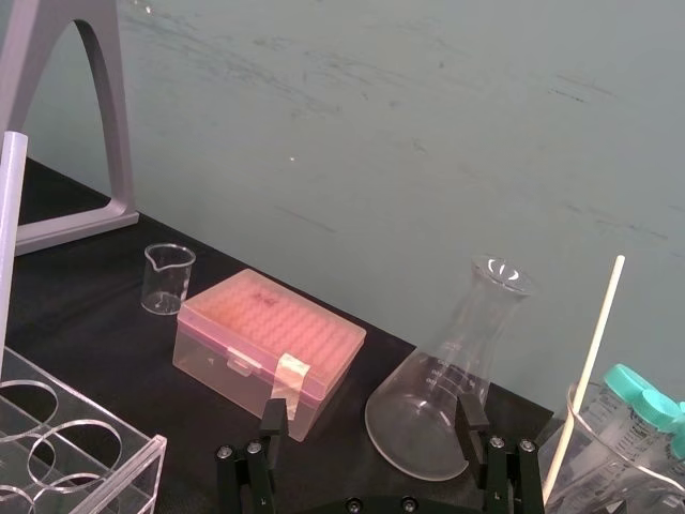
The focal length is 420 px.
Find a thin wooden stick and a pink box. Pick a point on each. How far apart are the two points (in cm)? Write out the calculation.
Thin wooden stick: at (614, 278), depth ≈ 28.2 cm
Pink box: at (255, 342), depth ≈ 27.8 cm
Offset in the image plane ≈ 24.4 cm
Depth offset = 28.2 - 27.8 = 0.4 cm
Distance = √(offset in the image plane² + depth offset²) = √(24.4² + 0.4²) = 24.4 cm
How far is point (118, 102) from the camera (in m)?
0.380
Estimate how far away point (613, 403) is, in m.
0.257
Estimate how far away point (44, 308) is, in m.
0.314
